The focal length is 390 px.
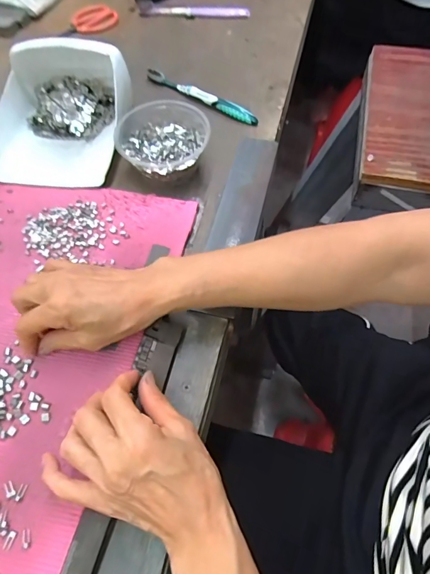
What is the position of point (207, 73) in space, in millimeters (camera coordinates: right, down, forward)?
(-10, -309, 561)

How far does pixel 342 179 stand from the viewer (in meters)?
0.885

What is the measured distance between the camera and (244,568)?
0.248m

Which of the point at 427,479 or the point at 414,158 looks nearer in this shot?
the point at 427,479

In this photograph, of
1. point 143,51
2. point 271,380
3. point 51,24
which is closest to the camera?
point 143,51

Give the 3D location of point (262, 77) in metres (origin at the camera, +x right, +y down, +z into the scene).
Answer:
(0.069, -0.305, 0.564)

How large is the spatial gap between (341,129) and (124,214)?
54.0 centimetres

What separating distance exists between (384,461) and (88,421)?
0.330m

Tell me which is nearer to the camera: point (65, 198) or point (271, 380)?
point (65, 198)

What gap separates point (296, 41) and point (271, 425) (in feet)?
2.761

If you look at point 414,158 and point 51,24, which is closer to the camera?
point 414,158

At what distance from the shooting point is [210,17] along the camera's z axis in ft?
2.100

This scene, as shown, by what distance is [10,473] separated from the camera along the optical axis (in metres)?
0.310

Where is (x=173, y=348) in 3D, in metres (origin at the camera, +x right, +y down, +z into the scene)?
(-0.038, 0.056, 0.354)

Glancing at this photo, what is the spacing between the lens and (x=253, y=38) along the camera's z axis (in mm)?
609

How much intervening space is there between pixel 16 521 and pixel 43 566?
3.8 centimetres

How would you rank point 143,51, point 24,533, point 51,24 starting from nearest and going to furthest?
point 24,533
point 143,51
point 51,24

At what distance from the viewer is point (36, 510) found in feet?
0.978

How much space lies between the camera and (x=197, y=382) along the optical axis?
0.355 meters

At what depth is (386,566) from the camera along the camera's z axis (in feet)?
1.086

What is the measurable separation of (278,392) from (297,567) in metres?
0.663

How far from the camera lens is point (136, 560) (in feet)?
0.964

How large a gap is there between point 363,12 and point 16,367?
1.087m
